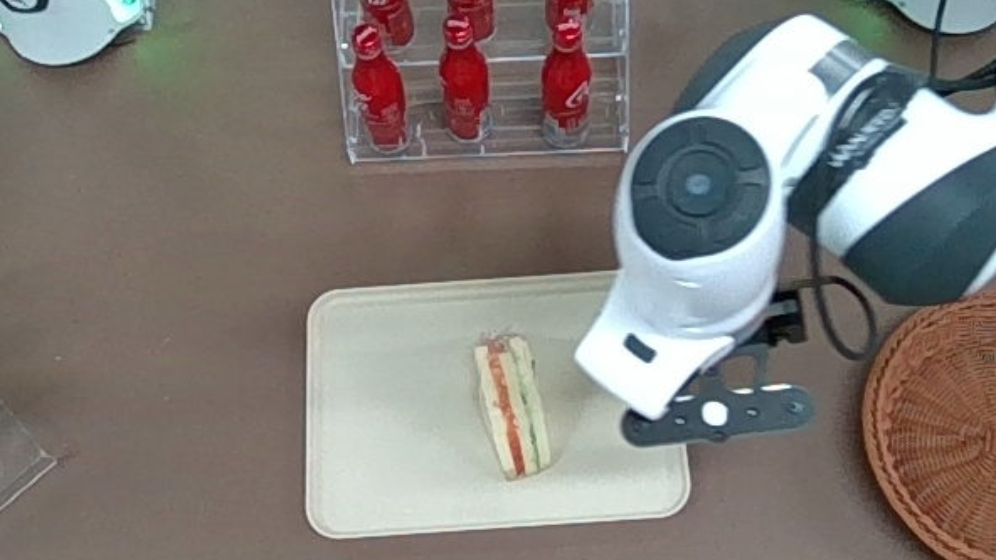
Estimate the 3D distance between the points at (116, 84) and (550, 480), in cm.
70.1
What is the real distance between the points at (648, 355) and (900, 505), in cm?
49.0
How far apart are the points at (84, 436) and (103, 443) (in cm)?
2.2
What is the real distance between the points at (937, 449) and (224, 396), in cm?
71.7
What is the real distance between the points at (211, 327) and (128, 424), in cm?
13.1
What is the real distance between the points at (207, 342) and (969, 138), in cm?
83.6
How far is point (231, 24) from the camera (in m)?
1.320
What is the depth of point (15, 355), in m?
1.170
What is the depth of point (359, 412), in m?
1.123
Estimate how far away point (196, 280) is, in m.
1.194
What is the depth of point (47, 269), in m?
1.206
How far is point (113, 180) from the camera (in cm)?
124.6
